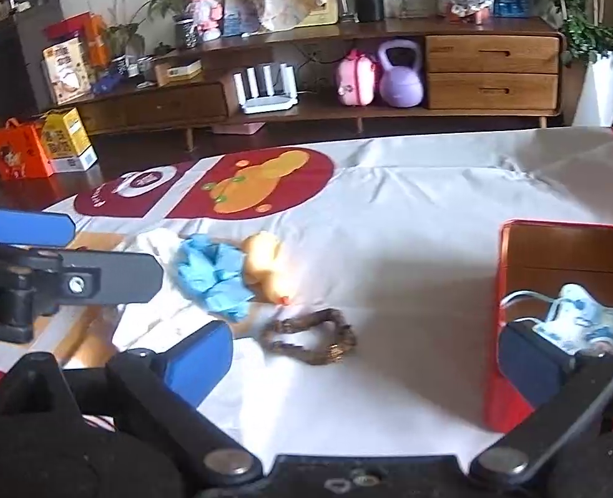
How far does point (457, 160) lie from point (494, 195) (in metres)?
0.108

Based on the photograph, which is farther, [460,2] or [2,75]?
[2,75]

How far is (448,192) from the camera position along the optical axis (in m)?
0.541

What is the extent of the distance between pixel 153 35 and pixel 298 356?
2.189 meters

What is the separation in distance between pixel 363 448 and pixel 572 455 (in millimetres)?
260

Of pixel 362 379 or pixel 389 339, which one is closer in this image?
pixel 362 379

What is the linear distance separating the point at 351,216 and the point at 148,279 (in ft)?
1.262

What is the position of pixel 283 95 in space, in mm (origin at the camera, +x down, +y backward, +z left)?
(-652, -1913, 110)

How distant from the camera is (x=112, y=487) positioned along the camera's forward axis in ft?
0.181

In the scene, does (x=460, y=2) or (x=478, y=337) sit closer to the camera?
(x=478, y=337)

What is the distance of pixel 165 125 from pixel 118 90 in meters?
0.315

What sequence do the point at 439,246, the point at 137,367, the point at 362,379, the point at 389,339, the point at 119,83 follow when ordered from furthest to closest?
1. the point at 119,83
2. the point at 439,246
3. the point at 389,339
4. the point at 362,379
5. the point at 137,367

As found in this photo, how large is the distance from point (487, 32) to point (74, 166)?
198.5 cm

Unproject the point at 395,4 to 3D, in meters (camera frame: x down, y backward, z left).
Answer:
(-1.033, -1.745, -0.353)

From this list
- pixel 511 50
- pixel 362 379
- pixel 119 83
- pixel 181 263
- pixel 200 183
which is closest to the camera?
pixel 362 379

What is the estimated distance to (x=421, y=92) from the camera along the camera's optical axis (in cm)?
162.3

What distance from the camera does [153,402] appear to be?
79 mm

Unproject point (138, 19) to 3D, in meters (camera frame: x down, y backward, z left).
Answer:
(-1.132, -2.050, 0.890)

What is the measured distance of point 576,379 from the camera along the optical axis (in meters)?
0.079

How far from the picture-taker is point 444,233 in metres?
0.477

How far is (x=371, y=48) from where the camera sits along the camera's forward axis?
1.659m

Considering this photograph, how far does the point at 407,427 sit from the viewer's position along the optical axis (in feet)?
0.985

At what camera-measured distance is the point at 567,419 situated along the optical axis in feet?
0.219
